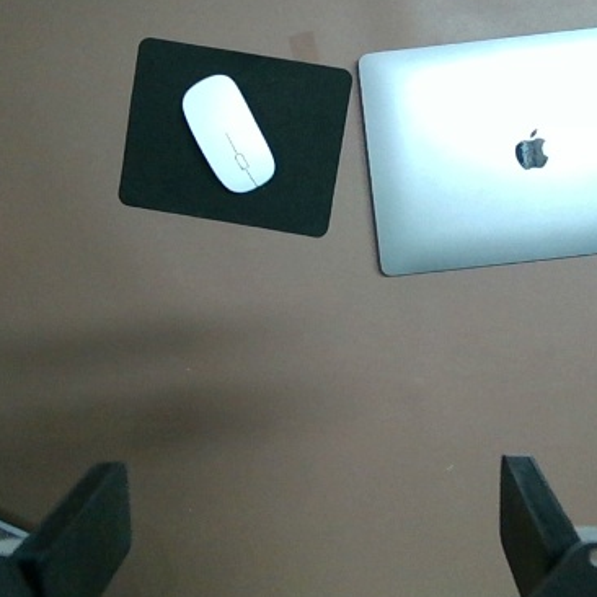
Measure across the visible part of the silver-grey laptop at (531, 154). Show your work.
Actual span ≈ 20.8 cm
Opposite edges: (518, 38), (543, 258)
Span in pixels = √((543 - 518)² + (258 - 38)²) = 221 px
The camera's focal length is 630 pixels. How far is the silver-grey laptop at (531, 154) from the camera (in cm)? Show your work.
Distance from the camera = focal length · actual span / span in pixels = 630 · 20.8 / 221 = 59.3 cm
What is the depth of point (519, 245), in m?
0.603
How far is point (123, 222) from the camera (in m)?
0.615
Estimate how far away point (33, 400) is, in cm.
63.3
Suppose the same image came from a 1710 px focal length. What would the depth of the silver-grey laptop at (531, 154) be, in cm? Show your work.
Distance from the camera = focal length · actual span / span in pixels = 1710 · 20.8 / 221 = 160.9 cm
